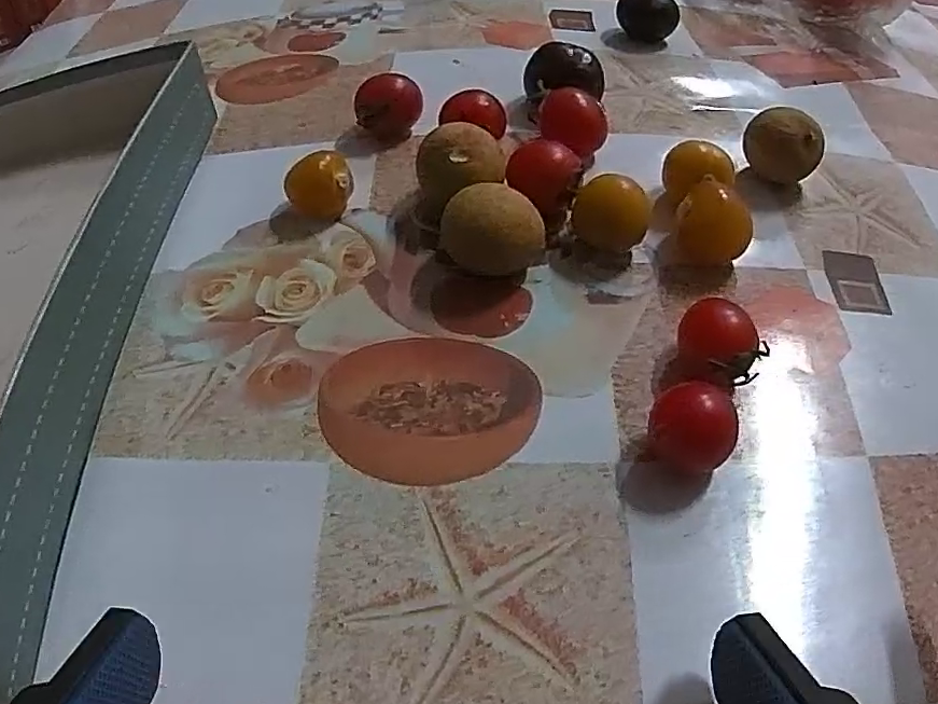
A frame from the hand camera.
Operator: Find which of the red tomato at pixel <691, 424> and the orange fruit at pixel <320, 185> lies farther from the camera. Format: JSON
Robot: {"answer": "orange fruit"}
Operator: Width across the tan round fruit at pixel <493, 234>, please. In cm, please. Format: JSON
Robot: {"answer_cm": 2.6}
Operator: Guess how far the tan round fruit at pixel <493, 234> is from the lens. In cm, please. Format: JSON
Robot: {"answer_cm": 15.8}
